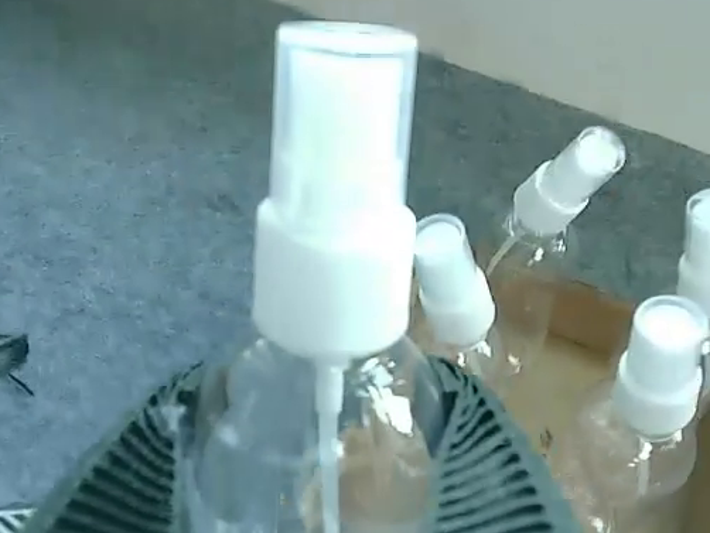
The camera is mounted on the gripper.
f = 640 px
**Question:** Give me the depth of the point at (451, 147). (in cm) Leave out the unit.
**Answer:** 42.0

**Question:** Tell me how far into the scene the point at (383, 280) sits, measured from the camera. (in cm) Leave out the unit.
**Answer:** 9.1

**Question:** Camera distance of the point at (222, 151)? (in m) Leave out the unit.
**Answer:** 0.419

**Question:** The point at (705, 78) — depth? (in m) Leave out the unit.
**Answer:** 0.390

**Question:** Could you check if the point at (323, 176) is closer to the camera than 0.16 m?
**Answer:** Yes

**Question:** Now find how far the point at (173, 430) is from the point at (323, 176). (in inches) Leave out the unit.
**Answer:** 1.8

